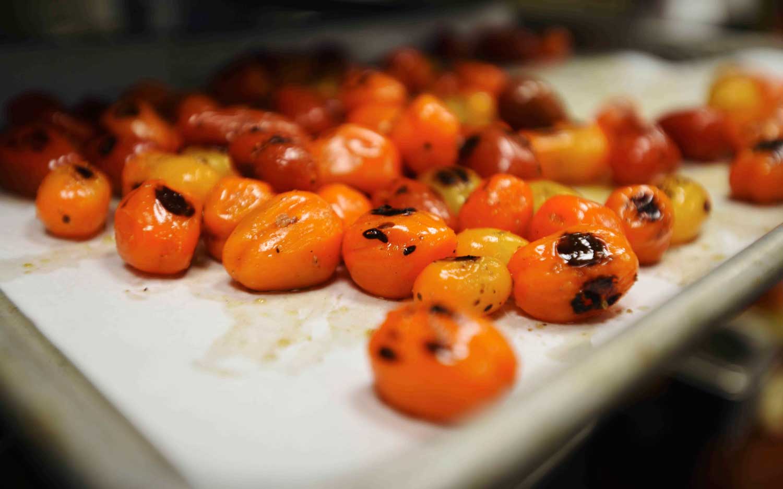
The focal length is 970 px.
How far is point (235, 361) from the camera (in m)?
0.221
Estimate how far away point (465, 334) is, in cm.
20.0
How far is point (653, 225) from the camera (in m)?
0.268
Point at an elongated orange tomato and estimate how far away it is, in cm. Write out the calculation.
Pixel: (440, 362)
Opposite edges: (369, 353), (515, 371)
Size in the image = √((515 − 369)² + (371 − 353)²) = 147 px
Real size ≈ 3.0 cm
Depth = focal length × real size ÷ size in the image = 970 × 3.0 ÷ 147 = 19.8 cm
